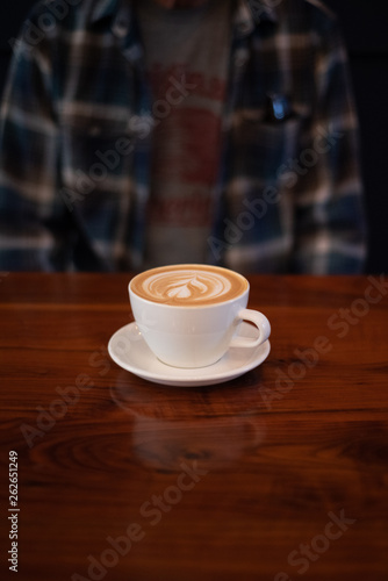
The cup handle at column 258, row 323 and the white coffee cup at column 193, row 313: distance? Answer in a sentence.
The distance of the cup handle at column 258, row 323 from the white coffee cup at column 193, row 313 is about 6.8 cm.

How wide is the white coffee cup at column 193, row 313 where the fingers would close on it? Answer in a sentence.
The white coffee cup at column 193, row 313 measures 9.4 cm across.

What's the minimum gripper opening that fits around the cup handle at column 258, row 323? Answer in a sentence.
The real-world width of the cup handle at column 258, row 323 is close to 3.3 cm.

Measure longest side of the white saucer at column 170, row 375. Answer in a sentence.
Measured along its longest side, the white saucer at column 170, row 375 is about 14.5 cm.

